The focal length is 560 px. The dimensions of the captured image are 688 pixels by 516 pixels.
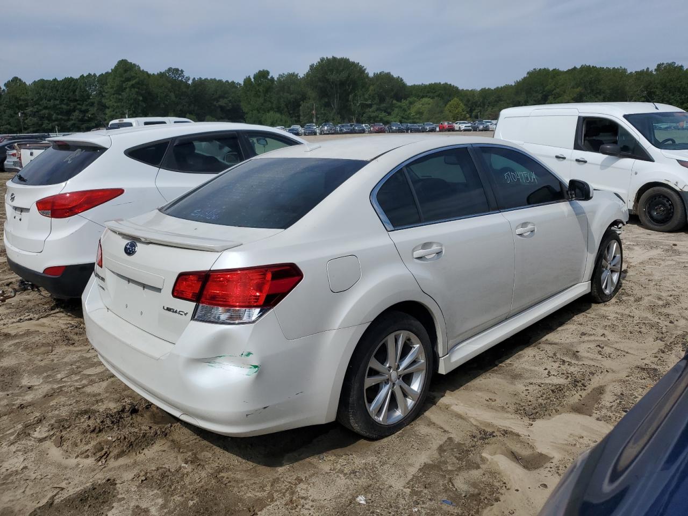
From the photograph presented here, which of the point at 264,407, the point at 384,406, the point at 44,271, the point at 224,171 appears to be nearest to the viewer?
the point at 264,407

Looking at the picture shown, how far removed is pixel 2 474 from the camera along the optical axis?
2926 millimetres

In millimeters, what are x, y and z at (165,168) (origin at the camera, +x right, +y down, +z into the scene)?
(-1703, -855, 5352)

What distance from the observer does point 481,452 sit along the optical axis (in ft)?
9.87

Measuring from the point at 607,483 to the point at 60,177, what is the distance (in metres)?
4.83

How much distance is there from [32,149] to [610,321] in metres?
13.5

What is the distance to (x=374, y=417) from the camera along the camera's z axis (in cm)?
303

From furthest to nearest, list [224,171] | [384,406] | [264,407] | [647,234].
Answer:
[647,234], [224,171], [384,406], [264,407]

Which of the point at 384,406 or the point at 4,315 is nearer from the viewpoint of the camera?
the point at 384,406

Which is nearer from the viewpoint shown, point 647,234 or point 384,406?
point 384,406

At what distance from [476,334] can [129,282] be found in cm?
218

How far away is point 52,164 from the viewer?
5086 mm

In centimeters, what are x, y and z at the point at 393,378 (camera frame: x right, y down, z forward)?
(28, 67, 312)

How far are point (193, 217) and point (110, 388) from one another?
144 cm

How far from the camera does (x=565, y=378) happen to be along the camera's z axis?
3.88 m

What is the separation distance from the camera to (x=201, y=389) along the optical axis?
2.57m

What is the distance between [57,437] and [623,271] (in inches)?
235

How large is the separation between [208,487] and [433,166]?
2.27 meters

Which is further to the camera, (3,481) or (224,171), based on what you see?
(224,171)

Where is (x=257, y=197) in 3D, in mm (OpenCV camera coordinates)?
(-506, -353, 3268)

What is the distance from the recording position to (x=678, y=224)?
8.48m

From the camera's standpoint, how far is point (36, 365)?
425 centimetres

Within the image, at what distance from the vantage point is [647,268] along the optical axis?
21.8ft
